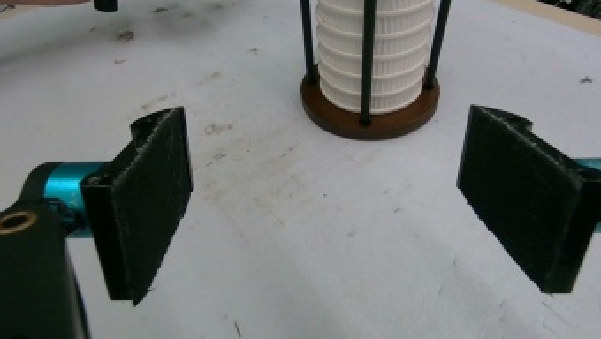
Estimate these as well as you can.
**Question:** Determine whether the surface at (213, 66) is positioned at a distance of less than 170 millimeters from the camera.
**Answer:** No.

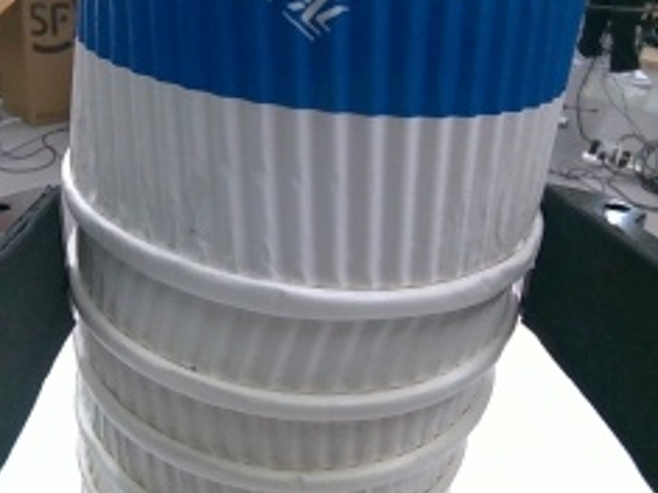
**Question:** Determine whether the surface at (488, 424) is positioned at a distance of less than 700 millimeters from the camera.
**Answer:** Yes.

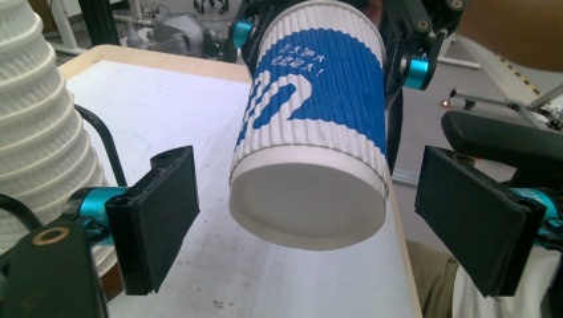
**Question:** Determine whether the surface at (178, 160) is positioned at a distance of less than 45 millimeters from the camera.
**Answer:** No.

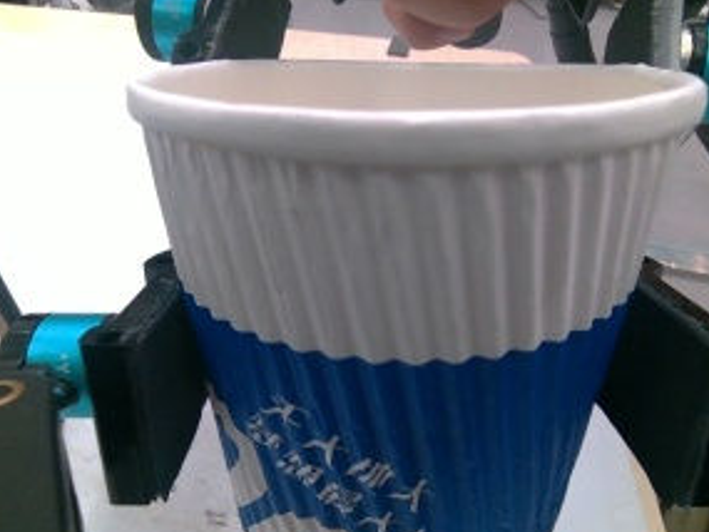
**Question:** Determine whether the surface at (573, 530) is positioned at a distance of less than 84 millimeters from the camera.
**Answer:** No.

